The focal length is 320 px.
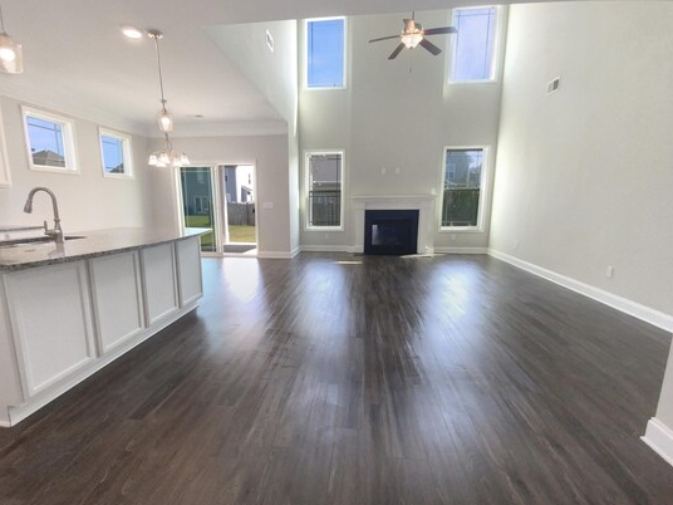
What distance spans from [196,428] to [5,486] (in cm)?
80

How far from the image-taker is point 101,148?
218 inches

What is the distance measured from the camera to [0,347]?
1638mm

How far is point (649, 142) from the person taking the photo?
11.9 ft

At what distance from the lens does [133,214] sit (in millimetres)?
6435

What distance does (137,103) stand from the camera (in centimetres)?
514

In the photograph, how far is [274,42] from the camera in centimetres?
557

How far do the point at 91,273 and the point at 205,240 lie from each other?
17.7 feet

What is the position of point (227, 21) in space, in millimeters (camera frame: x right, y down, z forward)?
(-941, -1953, 2761)

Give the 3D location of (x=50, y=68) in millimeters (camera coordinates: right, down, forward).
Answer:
(-3458, -2208, 3736)

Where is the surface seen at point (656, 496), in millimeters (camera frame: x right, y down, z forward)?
(1346, 1041, 1440)

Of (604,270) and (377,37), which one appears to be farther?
(377,37)

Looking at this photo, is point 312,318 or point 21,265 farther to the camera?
point 312,318

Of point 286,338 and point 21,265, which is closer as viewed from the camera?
point 21,265

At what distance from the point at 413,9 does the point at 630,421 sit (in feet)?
10.2

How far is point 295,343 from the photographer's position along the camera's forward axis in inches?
112

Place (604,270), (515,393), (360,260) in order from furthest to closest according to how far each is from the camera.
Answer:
(360,260), (604,270), (515,393)

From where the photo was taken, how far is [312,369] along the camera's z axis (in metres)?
2.40

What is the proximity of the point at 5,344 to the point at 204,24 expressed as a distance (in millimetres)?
2799

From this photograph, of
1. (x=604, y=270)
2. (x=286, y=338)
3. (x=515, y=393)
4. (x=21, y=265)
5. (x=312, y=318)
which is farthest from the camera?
(x=604, y=270)

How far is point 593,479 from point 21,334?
9.76 ft

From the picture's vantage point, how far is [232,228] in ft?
35.4

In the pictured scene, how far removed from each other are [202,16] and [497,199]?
6.77 m
